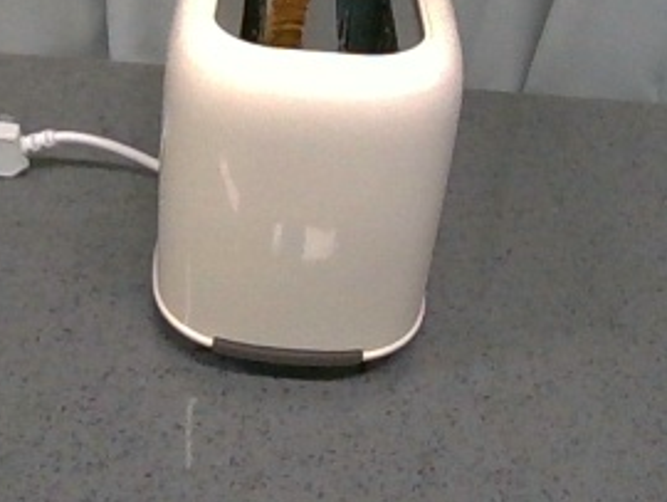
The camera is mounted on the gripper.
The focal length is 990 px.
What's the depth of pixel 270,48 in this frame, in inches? 16 in
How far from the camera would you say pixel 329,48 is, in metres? 0.41 m
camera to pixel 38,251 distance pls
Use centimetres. 53 cm
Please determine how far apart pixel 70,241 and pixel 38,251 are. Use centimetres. 2 cm
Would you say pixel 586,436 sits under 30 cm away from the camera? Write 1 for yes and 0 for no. 0
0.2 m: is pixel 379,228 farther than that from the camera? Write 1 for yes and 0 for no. 1
